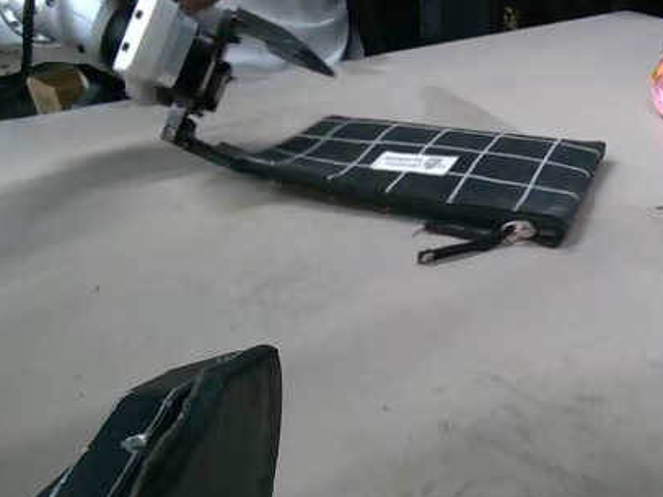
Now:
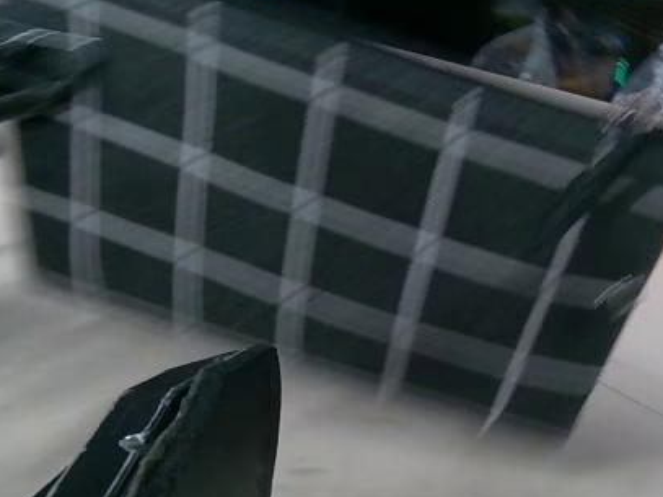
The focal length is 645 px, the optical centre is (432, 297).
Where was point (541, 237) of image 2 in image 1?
moved
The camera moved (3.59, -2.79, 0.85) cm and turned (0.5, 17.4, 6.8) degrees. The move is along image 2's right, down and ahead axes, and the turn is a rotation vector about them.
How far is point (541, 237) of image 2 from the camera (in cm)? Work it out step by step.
Same point in image 1: it moved, so can't triangulate
Estimated depth ≈ 19.8 cm
